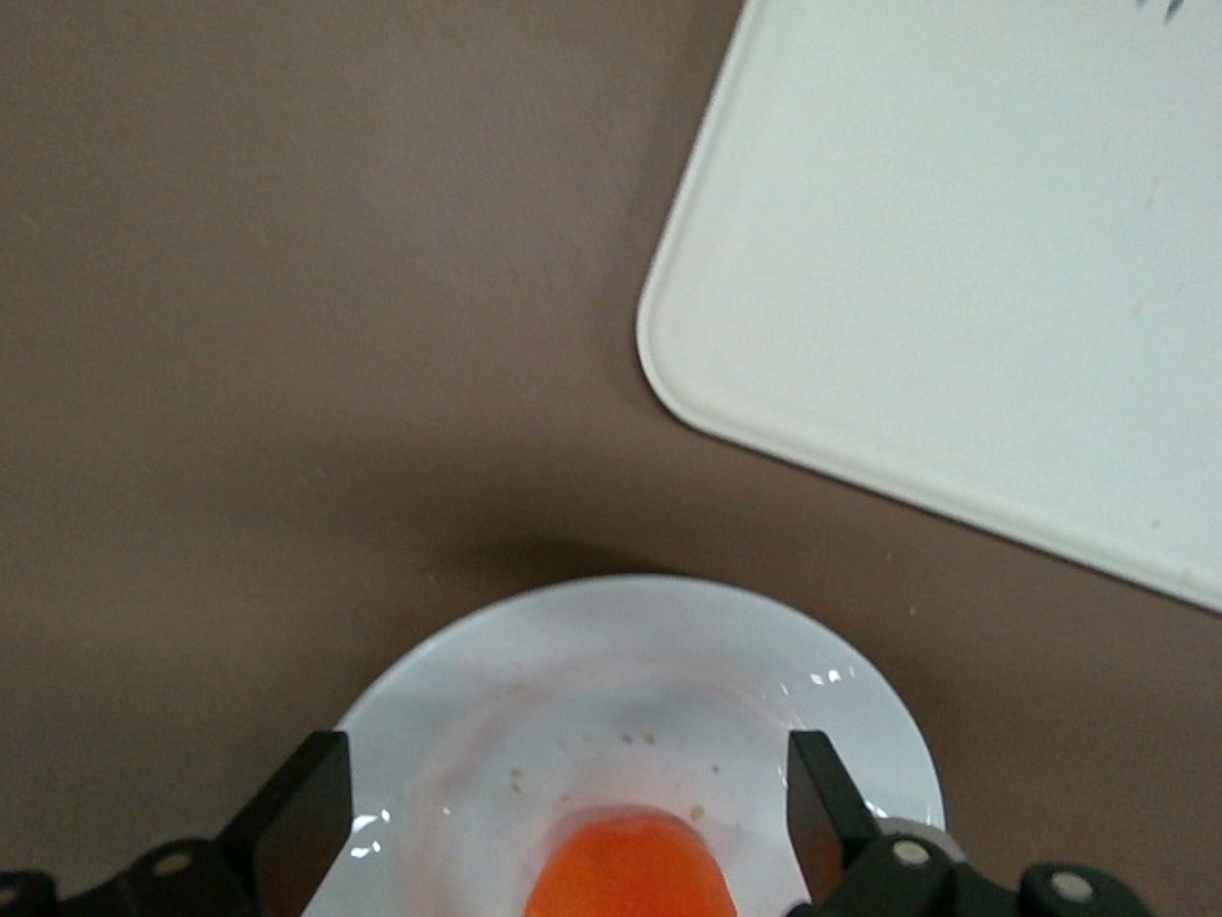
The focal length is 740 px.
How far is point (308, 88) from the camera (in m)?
0.23
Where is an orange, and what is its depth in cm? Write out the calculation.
Pixel: (629, 866)
Opposite edges: (547, 864), (716, 864)
Span in the image = 716 - 547 = 169 px
Physical span ≈ 6.0 cm
Distance from the camera = focal length × physical span / span in the image = 740 × 6.0 / 169 = 26.3 cm
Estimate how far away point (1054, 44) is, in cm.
24.7
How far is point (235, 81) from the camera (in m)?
0.22
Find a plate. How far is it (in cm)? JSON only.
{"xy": [459, 686], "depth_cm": 25.4}
